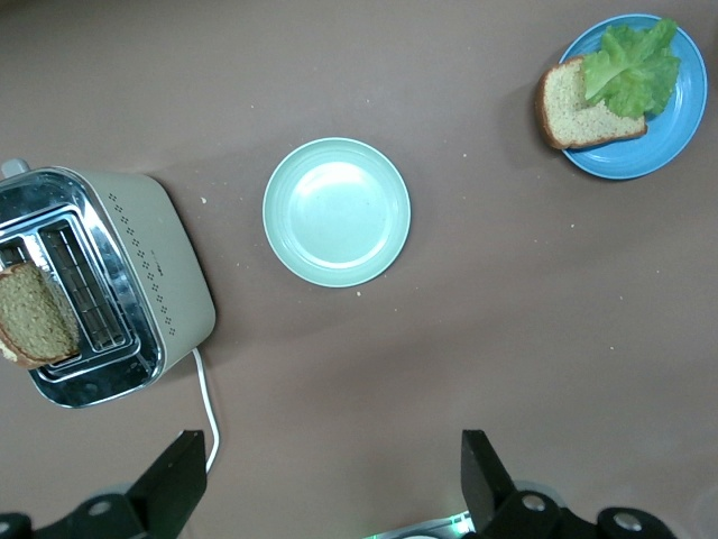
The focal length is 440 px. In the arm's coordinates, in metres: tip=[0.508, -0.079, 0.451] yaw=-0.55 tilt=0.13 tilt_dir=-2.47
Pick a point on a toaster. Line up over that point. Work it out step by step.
Toaster: pixel (106, 236)
Going straight down, the gripper lands at: (369, 251)
Gap right in the image ≈ -0.261 m
Gap up in the image ≈ 0.049 m
Image right, in the arm's axes = (cos(yaw), sin(yaw)) = (cos(-0.55), sin(-0.55)) = (0.853, -0.523)
Image up, in the arm's axes = (-sin(yaw), cos(yaw)) = (0.523, 0.853)
Move = gap right · image right + gap up · image up = -0.261 · (0.853, -0.523) + 0.049 · (0.523, 0.853) = (-0.197, 0.178) m
Target = tip + move = (0.508, -0.079) + (-0.197, 0.178) = (0.311, 0.099) m
Distance to move = √((-0.197)² + 0.178²) = 0.266 m
Already lined up (within 0.02 m)? 0.266 ≥ 0.02, so no
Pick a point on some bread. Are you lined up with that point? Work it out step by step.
Bread: pixel (38, 337)
Going straight down, the gripper lands at: (369, 251)
Gap right in the image ≈ -0.331 m
Gap up in the image ≈ -0.051 m
Image right, in the arm's axes = (cos(yaw), sin(yaw)) = (cos(-0.55), sin(-0.55)) = (0.853, -0.523)
Image up, in the arm's axes = (-sin(yaw), cos(yaw)) = (0.523, 0.853)
Move = gap right · image right + gap up · image up = -0.331 · (0.853, -0.523) + (-0.051) · (0.523, 0.853) = (-0.309, 0.130) m
Target = tip + move = (0.508, -0.079) + (-0.309, 0.130) = (0.199, 0.051) m
Distance to move = √((-0.309)² + 0.130²) = 0.335 m
Lined up (within 0.02 m)? 0.335 ≥ 0.02, so no
